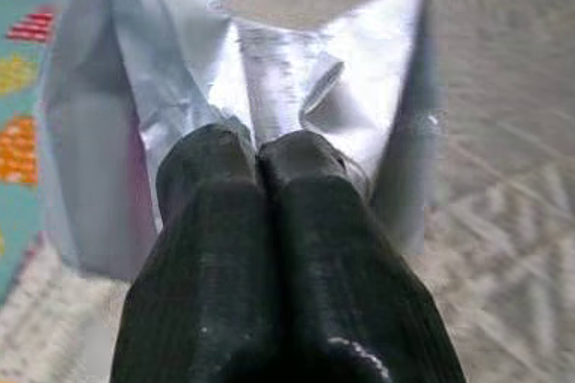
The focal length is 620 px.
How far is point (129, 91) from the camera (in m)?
0.13
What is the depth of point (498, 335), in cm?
53.4
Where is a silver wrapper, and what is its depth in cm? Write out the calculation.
Position in the image: (119, 95)
Edge pixels: (38, 93), (430, 147)
Apparent size = √((430 - 38)² + (147 - 93)²) = 396 px
Physical size ≈ 8.1 cm
Distance from the camera = focal length · physical size / apparent size = 620 · 8.1 / 396 = 12.7 cm
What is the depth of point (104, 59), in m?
0.13
